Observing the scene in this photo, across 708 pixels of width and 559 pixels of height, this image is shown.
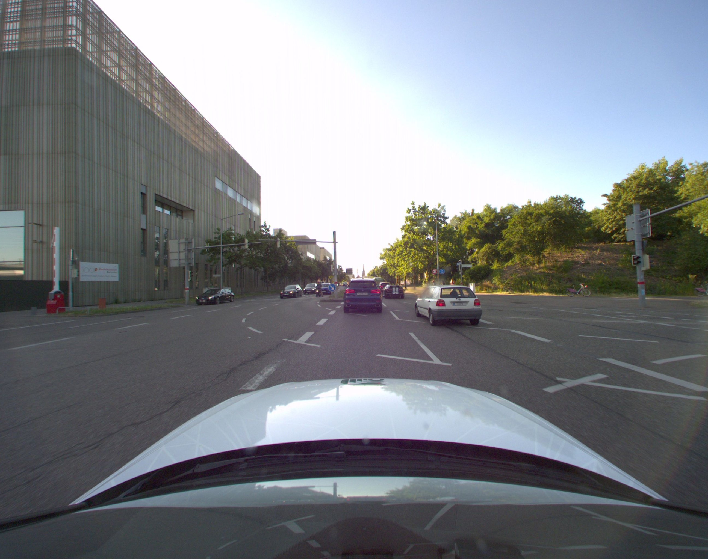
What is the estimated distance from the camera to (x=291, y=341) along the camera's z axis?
6987 mm

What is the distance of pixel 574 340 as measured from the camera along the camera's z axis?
652cm

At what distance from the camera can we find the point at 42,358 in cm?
606

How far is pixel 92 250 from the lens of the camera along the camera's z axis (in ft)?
76.7

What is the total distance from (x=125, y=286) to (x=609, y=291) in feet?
151

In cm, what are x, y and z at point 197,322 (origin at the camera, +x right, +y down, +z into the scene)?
(-703, 192, 1155)

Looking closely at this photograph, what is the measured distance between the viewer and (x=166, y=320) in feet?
41.8

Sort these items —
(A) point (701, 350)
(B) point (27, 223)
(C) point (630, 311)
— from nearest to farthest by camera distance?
(A) point (701, 350), (C) point (630, 311), (B) point (27, 223)

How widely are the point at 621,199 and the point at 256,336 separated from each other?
4440 centimetres

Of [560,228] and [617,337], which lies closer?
[617,337]

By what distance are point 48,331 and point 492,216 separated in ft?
167

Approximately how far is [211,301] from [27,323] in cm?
1083

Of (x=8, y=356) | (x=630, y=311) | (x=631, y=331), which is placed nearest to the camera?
(x=8, y=356)

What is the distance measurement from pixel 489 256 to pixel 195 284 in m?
44.2

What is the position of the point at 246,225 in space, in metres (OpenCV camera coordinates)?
(-23.15, -10.61, 54.64)

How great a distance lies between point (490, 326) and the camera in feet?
28.9

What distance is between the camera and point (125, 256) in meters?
26.7

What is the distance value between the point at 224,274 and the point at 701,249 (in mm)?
57749

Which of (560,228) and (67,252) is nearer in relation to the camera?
(67,252)

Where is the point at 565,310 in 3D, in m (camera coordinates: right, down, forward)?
(10.70, 1.67, 13.70)

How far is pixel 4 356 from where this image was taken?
6.42 metres

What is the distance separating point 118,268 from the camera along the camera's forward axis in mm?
25880
